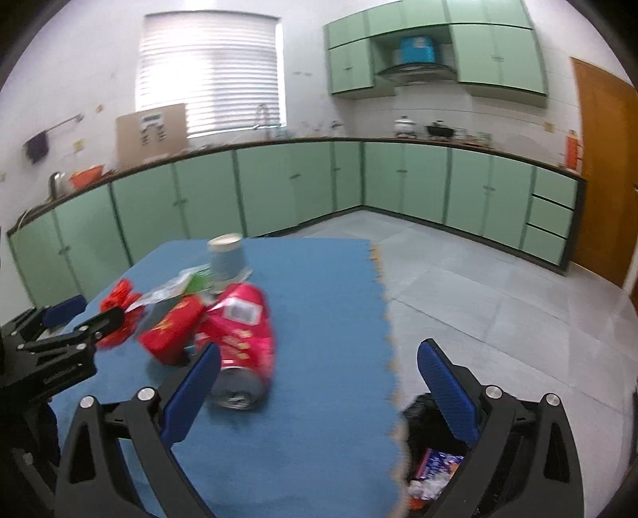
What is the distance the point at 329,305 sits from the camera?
1.042 ft

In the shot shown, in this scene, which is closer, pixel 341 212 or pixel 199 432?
pixel 199 432

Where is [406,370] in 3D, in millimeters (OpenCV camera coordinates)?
(314, 357, 794)

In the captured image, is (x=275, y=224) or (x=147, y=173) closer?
(x=147, y=173)

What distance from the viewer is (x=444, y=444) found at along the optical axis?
0.415m

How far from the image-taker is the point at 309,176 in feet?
6.502

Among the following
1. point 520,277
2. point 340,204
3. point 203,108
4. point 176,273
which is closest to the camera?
point 176,273

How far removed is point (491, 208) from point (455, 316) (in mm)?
1154

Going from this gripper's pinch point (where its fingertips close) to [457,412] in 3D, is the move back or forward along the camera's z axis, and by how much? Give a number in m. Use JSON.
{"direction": "back", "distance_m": 0.063}

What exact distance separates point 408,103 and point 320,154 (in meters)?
1.332

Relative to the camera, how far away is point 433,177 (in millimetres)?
1855

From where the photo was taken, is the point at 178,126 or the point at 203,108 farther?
the point at 203,108

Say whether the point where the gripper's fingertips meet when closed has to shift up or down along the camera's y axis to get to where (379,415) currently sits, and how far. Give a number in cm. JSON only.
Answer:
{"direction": "down", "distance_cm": 8.6}

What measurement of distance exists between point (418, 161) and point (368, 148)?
574 mm

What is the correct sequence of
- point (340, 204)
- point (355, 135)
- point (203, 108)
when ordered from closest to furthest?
point (203, 108) → point (340, 204) → point (355, 135)

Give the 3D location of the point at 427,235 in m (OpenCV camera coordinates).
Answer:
(0.905, -0.303, 1.896)

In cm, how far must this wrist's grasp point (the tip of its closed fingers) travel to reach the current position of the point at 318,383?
11.0

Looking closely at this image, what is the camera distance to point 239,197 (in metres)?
1.645

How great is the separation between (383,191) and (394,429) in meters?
2.420

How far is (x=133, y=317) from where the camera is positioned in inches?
11.12

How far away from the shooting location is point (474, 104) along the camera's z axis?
1.620m

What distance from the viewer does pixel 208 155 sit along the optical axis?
136.9cm

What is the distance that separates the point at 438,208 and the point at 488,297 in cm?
109.8

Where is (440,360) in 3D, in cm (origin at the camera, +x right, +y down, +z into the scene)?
(4.9, 3.6, 8.6)

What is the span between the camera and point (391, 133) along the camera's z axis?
247.7 cm

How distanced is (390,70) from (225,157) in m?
1.800

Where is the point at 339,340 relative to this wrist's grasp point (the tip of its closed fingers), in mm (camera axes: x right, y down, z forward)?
(20, 39, 133)
